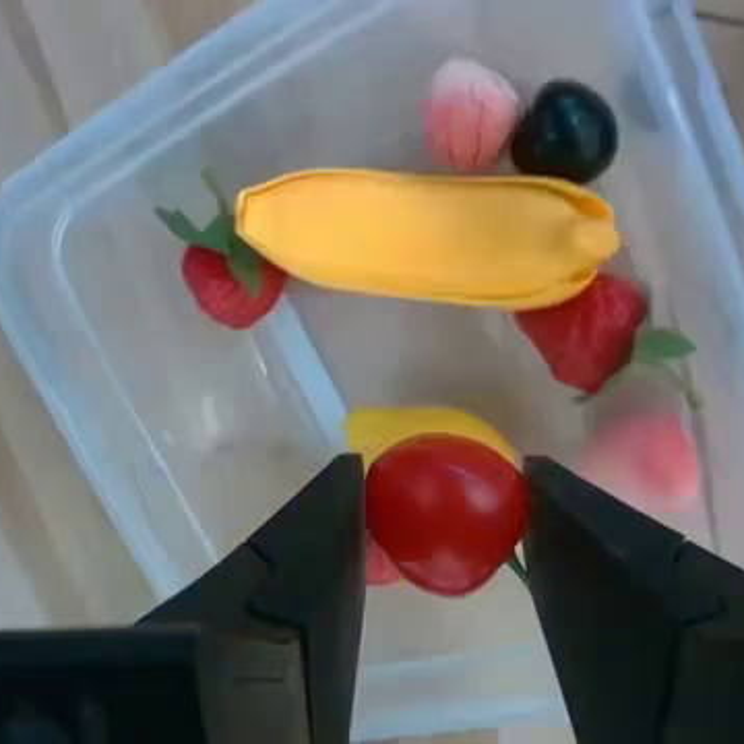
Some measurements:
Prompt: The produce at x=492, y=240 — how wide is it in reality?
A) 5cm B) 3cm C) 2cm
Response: B

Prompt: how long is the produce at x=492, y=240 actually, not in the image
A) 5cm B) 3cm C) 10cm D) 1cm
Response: C

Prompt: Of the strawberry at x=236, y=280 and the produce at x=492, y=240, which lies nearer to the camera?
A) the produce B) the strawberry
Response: A

